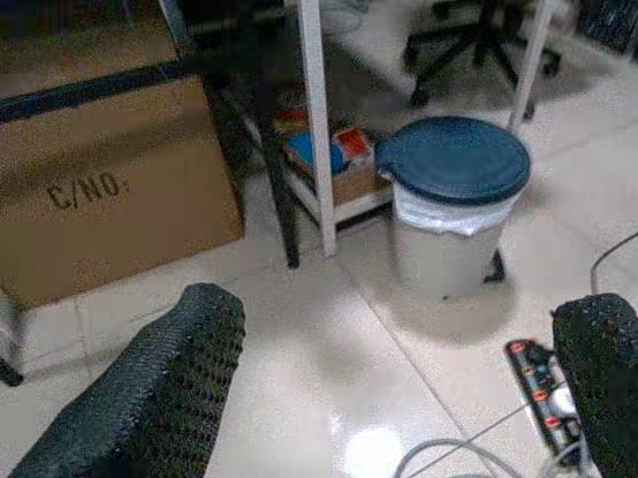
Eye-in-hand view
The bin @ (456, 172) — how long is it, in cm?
36.1 cm.
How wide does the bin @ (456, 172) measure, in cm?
21.4 cm.
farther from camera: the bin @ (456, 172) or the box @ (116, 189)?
The box.
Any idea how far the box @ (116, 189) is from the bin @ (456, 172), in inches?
25.1 in.
